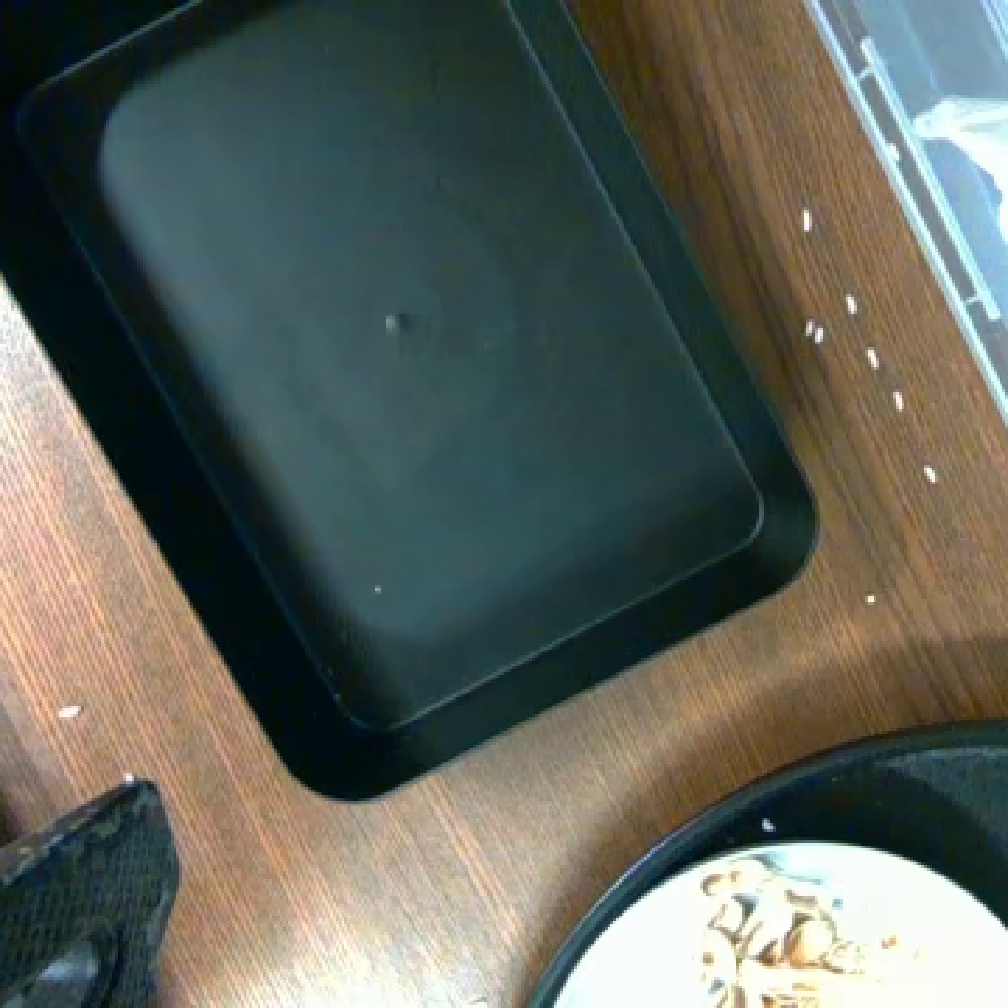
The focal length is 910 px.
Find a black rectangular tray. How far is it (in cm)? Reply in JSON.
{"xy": [317, 211], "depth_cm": 30.8}
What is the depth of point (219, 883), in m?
0.33
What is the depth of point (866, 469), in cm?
32.4
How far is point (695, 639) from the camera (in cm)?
32.9
